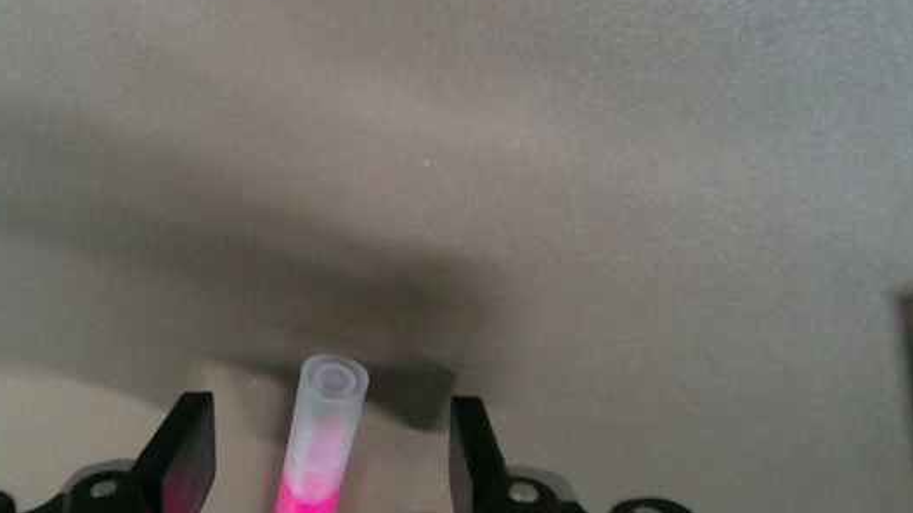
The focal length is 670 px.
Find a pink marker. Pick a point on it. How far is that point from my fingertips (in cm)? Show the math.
Where the fingertips would meet: at (330, 455), depth ≈ 16.4 cm
Pink marker: at (307, 506), depth ≈ 16.5 cm
Ahead = object depth − fingertip depth = 16.5 − 16.4 = 0.1 cm
Right of the fingertips ≈ -0.6 cm
Down from the fingertips ≈ 1.3 cm
Total distance = √(ahead² + right² + down²) = √(0.1² + (-0.6)² + 1.3²) = 1.4 cm
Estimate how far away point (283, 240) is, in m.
0.141
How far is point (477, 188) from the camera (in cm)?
13.1
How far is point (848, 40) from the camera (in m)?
0.112
